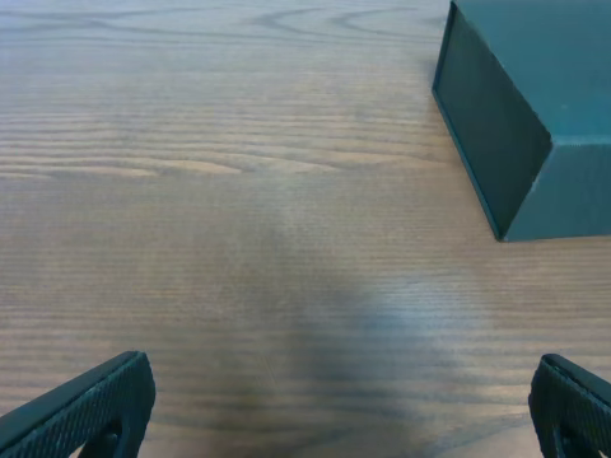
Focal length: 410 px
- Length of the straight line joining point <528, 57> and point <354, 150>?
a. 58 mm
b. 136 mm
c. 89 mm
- b. 136 mm
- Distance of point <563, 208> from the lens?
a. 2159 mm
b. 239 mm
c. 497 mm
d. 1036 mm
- b. 239 mm
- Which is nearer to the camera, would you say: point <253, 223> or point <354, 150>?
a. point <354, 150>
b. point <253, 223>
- b. point <253, 223>
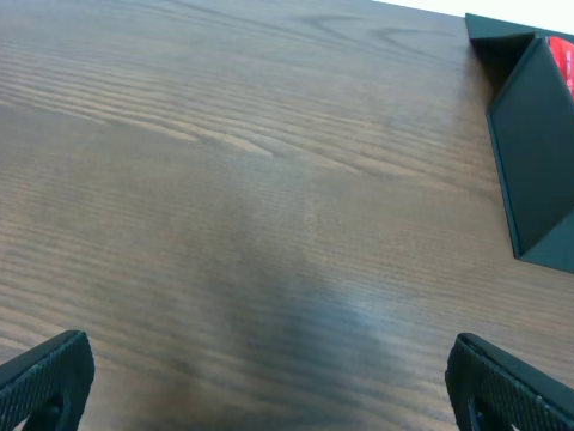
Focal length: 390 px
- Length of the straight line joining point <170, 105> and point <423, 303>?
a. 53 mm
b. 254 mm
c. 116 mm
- b. 254 mm
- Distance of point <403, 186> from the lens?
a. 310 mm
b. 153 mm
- a. 310 mm
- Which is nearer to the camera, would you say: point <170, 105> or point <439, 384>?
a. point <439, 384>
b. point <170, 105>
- a. point <439, 384>
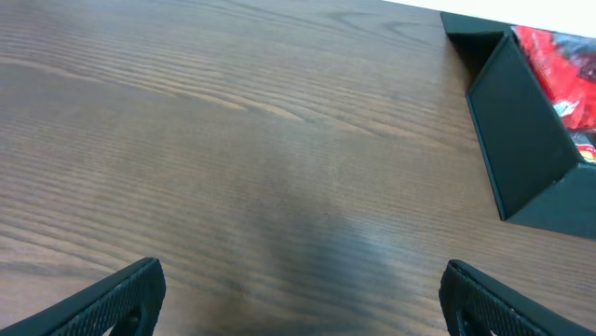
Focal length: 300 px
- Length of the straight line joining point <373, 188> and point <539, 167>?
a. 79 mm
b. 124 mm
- b. 124 mm
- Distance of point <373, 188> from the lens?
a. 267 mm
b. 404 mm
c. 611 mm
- a. 267 mm
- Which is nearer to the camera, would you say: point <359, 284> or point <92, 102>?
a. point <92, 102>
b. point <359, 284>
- b. point <359, 284>
